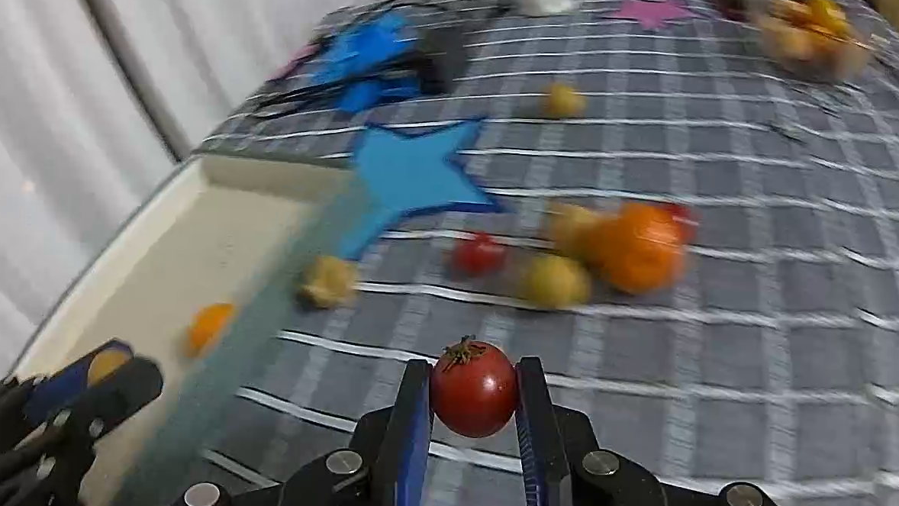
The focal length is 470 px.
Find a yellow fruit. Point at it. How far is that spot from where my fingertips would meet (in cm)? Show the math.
Where the fingertips would meet: at (480, 381), depth ≈ 12.9 cm
Yellow fruit: at (553, 282), depth ≈ 20.1 cm
Ahead = object depth − fingertip depth = 20.1 − 12.9 = 7.2 cm
Right of the fingertips ≈ 3.2 cm
Down from the fingertips ≈ -2.3 cm
Straight-line distance = √(ahead² + right² + down²) = √(7.2² + 3.2² + (-2.3)²) = 8.2 cm
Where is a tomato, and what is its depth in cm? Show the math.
Pixel: (472, 385)
Edge pixels: (456, 433), (491, 345)
Size in pixels = √((491 − 456)² + (433 − 345)²) = 95 px
Actual size ≈ 2.3 cm
Depth = focal length × actual size / size in pixels = 470 × 2.3 / 95 = 11.4 cm
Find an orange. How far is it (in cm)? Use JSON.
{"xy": [214, 317], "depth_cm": 21.3}
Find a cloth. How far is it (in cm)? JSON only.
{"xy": [791, 369], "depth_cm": 16.1}
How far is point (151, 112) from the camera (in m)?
0.66
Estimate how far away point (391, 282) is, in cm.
24.8
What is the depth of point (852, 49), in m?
0.26
